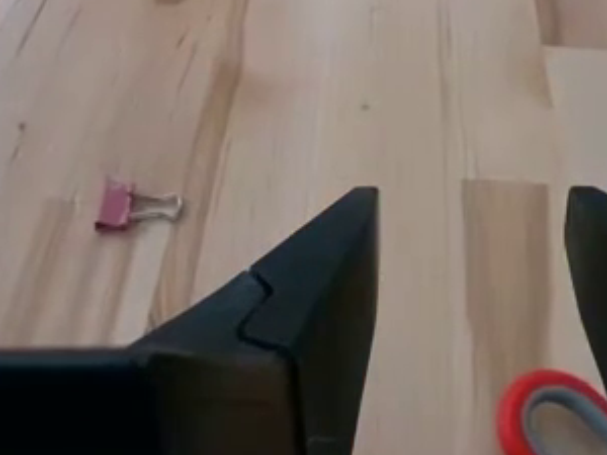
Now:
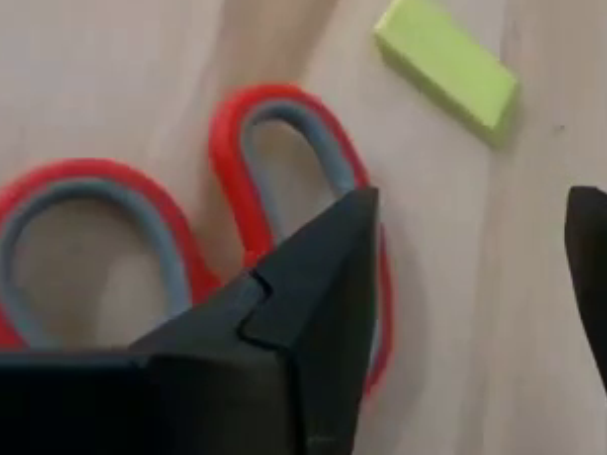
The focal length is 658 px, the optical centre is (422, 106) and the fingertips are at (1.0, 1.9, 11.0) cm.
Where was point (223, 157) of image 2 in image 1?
[516, 451]
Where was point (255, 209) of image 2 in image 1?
out of view
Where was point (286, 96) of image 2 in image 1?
[547, 382]
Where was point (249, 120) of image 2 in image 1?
[526, 411]
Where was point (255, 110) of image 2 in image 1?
[528, 401]
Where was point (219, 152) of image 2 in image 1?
[511, 448]
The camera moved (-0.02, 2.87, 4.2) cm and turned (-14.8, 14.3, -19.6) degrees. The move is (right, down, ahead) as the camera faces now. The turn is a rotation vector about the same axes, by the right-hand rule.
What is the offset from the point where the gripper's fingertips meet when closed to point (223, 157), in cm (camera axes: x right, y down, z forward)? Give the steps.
In image 1: (516, 451)
Lens distortion: small
Without the rotation = (516, 451) rotated by (14.8, -14.3, 19.6) degrees = (268, 245)
Shift in y = 245 - 157 = 88 px
Pixels from centre = 245 - 106 = 139 px
Depth = (focal length * move down - pixels from centre * move ahead) / shift = (658 * 2.87 - 139 * 4.2) / 88 = (1888.46 - 583.8) / 88 = 1304.66 / 88 = 14.8 cm
Right of the camera = (x - centre x) * depth / focal length = (223 - 422) * 14.8 / 658 = -4.5 cm
Down from the camera = (y - centre y) * depth / focal length = (157 - 106) * 14.8 / 658 = 1.1 cm
Offset = (right, down, depth) - fingertips = (-4.5, 1.1, 14.8) - (1.0, 1.9, 11.0) = (-5.5, -0.8, 3.8) cm
Between the fingers? no
